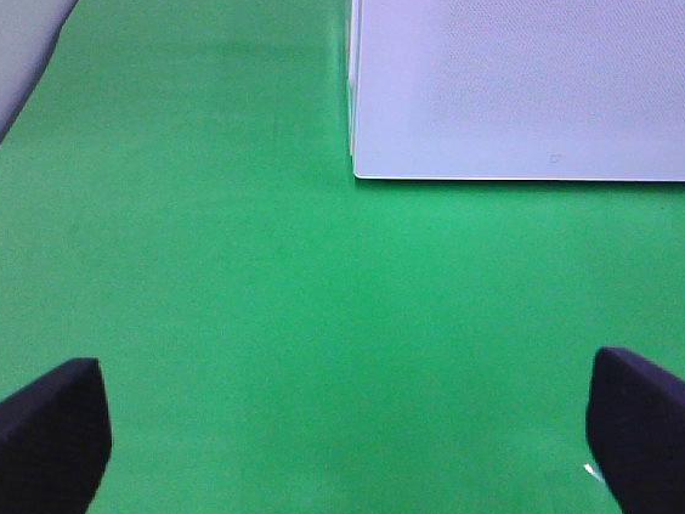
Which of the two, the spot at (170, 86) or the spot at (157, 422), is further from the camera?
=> the spot at (170, 86)
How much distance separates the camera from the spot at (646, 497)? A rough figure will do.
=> 10 centimeters
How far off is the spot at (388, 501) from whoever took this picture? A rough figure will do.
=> 35 centimeters
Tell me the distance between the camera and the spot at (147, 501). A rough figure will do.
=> 35 centimeters
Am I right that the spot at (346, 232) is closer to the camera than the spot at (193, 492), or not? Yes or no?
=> no
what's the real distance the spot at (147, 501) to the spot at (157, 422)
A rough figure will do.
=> 5 centimeters
